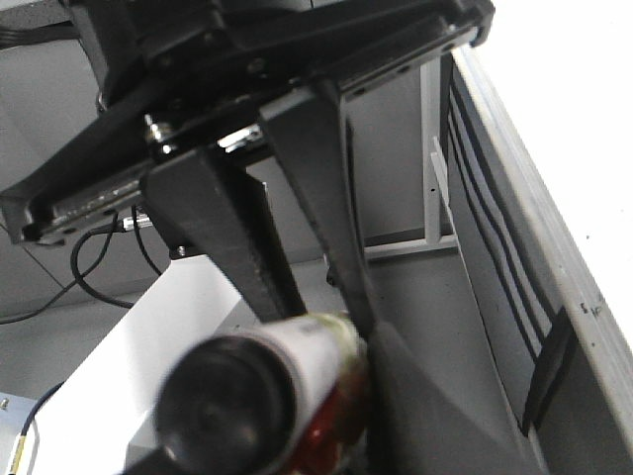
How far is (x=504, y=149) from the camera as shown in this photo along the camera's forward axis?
34.8 cm

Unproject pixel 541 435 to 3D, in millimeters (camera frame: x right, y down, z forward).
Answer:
(253, 239, 560)

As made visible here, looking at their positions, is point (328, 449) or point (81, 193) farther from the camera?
point (81, 193)

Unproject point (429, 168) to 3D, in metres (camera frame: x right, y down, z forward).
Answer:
(0.251, -0.135, 1.114)

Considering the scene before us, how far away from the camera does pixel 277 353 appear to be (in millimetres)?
61

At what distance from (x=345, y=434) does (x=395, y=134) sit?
104.2cm

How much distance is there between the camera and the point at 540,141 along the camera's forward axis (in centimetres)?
32.9

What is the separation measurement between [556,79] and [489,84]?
6.7 cm

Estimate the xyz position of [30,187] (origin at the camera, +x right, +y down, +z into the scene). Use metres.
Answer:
(-0.089, -0.012, 0.150)

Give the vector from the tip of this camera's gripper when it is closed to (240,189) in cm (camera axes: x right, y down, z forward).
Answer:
(-2.4, -4.3, 2.5)

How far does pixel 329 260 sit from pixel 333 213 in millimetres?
13

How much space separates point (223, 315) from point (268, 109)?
34.8 centimetres

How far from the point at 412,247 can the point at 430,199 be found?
181 millimetres

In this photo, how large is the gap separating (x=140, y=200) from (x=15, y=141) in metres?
1.087

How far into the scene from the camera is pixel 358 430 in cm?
7.2

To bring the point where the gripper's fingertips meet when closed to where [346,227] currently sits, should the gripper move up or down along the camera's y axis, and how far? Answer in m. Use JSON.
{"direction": "up", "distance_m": 0.032}

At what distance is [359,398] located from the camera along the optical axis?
8.0 cm

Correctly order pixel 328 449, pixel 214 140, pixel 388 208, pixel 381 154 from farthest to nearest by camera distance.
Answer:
pixel 388 208, pixel 381 154, pixel 214 140, pixel 328 449

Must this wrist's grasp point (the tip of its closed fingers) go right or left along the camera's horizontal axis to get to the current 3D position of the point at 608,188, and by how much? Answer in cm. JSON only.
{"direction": "right", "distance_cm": 16.0}

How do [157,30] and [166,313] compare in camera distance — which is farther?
[166,313]

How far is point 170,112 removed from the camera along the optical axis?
0.451 ft

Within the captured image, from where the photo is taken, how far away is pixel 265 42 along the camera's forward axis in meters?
0.129

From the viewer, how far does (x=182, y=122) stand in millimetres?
136

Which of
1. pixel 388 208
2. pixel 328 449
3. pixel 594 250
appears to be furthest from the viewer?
pixel 388 208

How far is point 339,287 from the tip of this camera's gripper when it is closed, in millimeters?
20

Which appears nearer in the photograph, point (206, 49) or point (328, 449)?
point (328, 449)

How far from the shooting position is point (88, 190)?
0.510 feet
